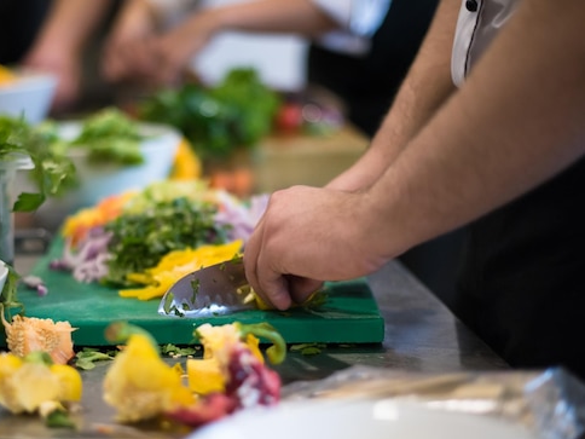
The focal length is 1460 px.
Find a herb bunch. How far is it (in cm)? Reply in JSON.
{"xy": [218, 113], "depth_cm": 211.6}
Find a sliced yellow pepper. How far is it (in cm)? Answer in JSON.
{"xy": [178, 269], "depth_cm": 127.4}
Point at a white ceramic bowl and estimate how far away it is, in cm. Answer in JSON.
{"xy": [108, 173], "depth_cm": 172.6}
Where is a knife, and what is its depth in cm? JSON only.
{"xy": [41, 434], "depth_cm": 100.3}
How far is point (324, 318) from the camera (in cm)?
117.8
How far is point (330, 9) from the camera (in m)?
2.169
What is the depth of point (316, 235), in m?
1.099
